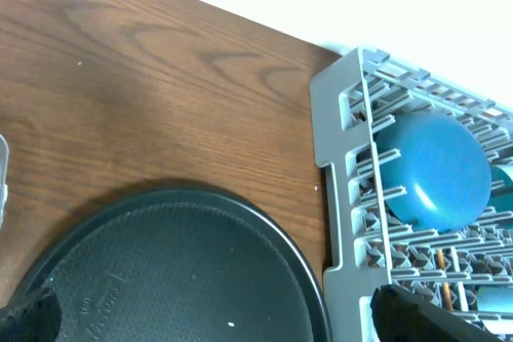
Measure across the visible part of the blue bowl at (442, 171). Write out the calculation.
True span ≈ 17.2 cm
Edge pixels: (426, 113), (444, 230)
Span in the image = √((444 - 426)² + (230 - 113)²) = 118 px
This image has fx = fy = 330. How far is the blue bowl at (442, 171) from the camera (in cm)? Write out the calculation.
Depth = focal length · true span / span in the image = 330 · 17.2 / 118 = 48.1 cm
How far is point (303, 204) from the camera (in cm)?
47.6
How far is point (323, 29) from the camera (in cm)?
55.8
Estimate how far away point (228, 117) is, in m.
0.463
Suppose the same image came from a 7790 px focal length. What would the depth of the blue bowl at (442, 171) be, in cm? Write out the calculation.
Depth = focal length · true span / span in the image = 7790 · 17.2 / 118 = 1135.5 cm
